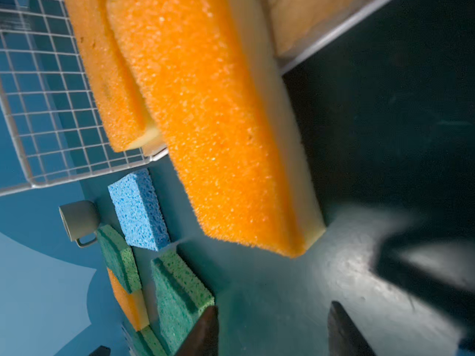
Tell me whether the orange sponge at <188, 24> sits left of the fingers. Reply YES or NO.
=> YES
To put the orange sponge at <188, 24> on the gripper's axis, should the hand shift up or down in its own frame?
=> up
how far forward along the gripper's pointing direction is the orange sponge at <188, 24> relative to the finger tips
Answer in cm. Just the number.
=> 3.3
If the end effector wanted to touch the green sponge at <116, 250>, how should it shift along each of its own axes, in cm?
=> left 21.6, down 15.3, forward 21.4
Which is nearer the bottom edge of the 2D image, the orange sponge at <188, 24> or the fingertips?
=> the fingertips
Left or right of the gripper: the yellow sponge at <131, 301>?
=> left
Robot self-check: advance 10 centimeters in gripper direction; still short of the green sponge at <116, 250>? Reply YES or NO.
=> YES
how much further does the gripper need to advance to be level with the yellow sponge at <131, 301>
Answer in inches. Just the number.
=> 8.1
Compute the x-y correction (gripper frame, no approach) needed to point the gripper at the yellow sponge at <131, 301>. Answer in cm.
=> left 21.1, down 24.0
